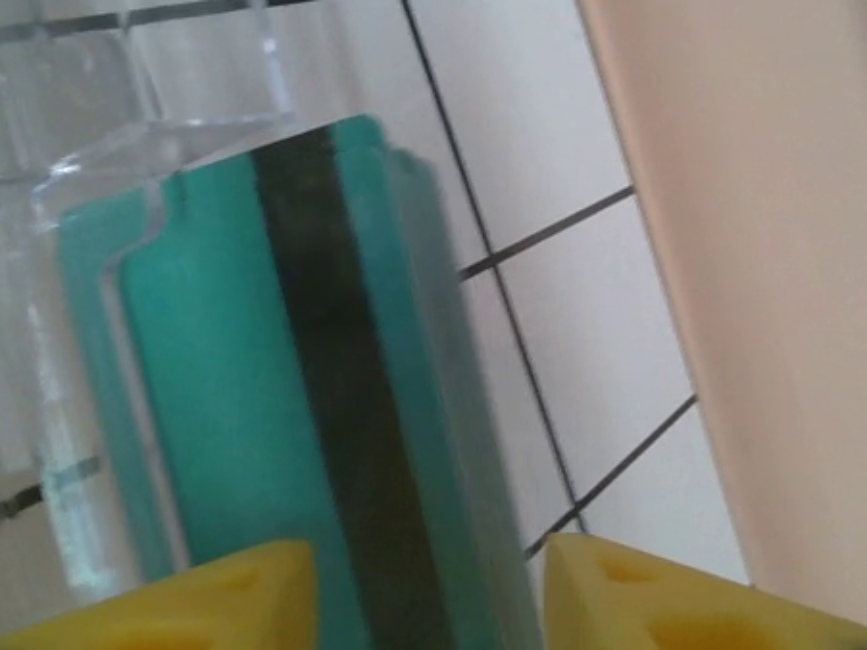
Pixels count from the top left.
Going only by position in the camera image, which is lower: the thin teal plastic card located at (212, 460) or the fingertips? The fingertips.
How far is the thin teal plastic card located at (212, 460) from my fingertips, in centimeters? 3.2 cm.
